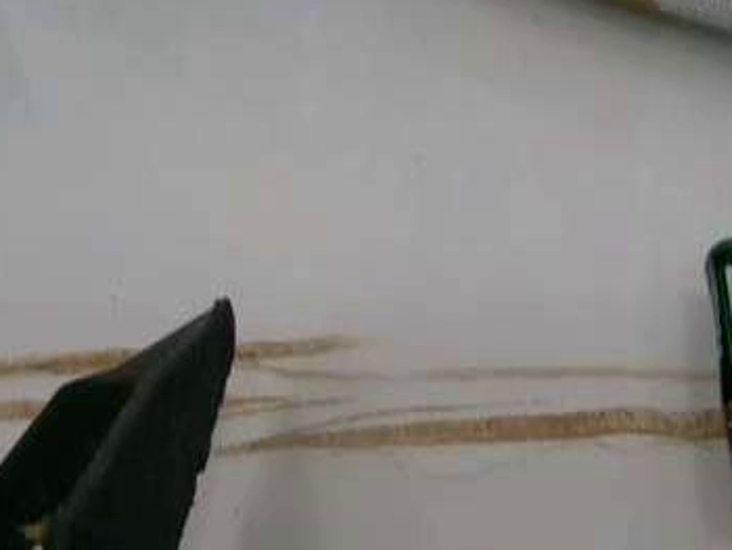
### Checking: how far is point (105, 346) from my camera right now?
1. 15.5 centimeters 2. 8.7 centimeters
1

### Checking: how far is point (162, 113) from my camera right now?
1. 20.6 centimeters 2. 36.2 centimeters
1

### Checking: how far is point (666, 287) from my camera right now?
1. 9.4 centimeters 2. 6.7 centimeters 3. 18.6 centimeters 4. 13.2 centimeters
4

